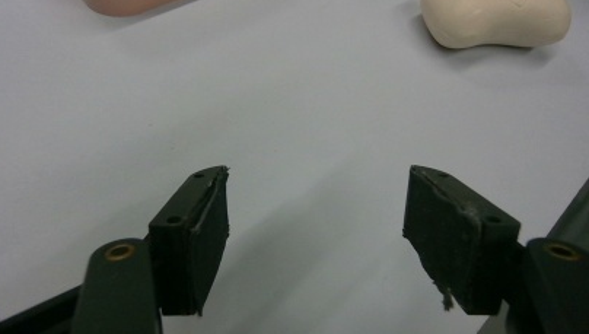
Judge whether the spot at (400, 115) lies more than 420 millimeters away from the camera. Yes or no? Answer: No.
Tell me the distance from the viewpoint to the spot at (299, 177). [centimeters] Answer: Close to 14.7 centimeters.
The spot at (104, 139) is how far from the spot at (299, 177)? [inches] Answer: Best guess: 3.5 inches.
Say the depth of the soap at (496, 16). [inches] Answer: 7.4 inches, roughly.
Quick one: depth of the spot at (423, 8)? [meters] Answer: Its depth is about 0.200 meters.
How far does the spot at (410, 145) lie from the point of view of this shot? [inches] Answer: I'd estimate 6.6 inches.
